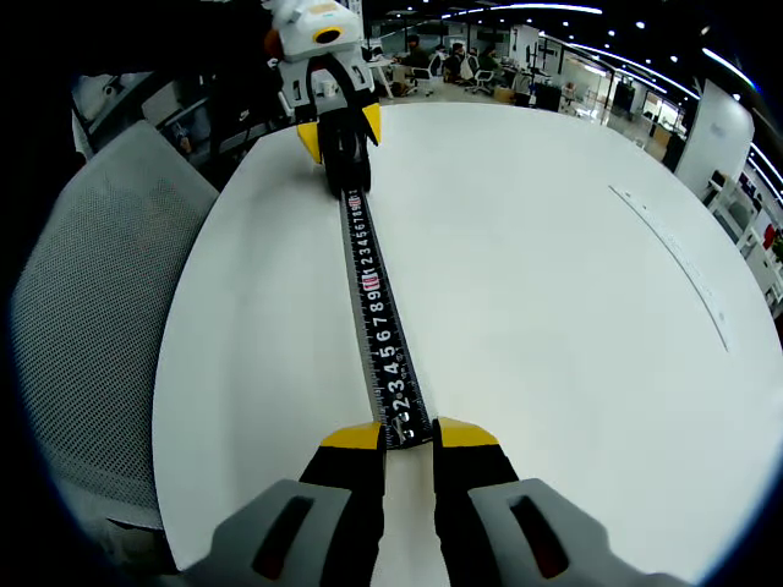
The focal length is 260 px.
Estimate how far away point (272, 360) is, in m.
0.153
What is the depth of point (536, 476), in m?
0.104
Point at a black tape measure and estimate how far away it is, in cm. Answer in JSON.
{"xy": [389, 373], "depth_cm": 13.1}
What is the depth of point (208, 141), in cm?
82.1
